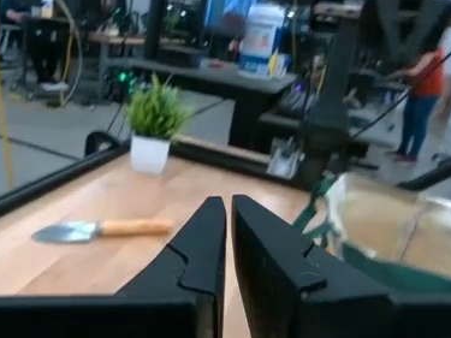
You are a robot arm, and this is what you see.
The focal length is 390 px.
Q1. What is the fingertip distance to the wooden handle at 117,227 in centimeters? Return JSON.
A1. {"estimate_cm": 40.0}

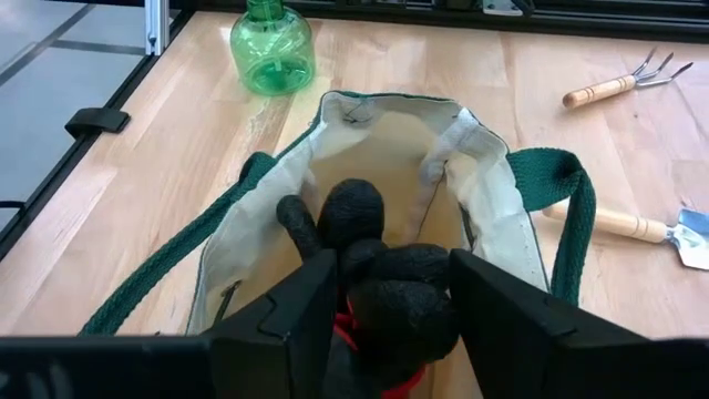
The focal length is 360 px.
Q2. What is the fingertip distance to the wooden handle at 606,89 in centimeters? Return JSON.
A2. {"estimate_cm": 38.8}

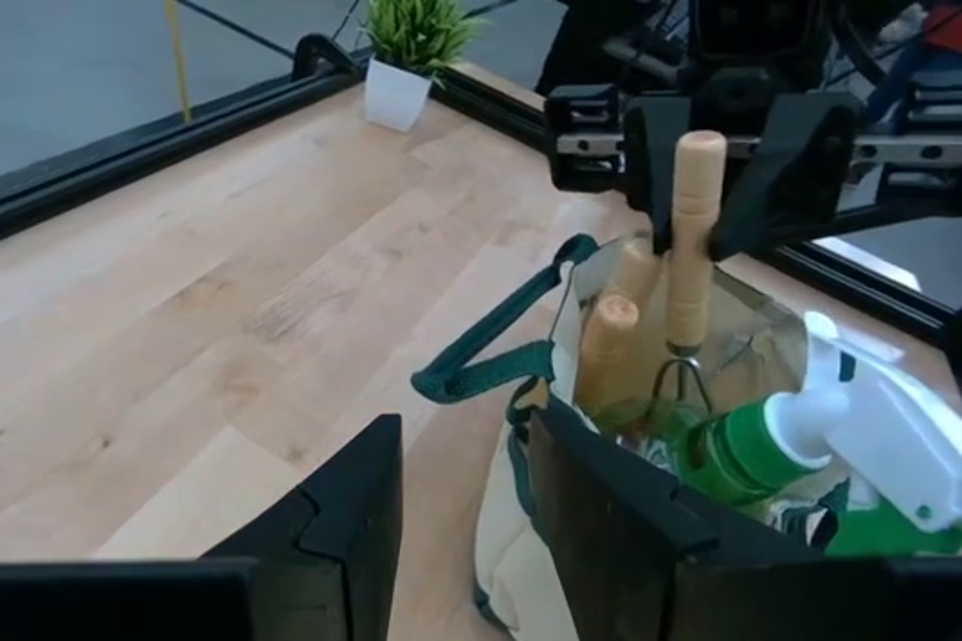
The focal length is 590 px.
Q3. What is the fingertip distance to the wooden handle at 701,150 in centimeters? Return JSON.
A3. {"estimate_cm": 15.9}

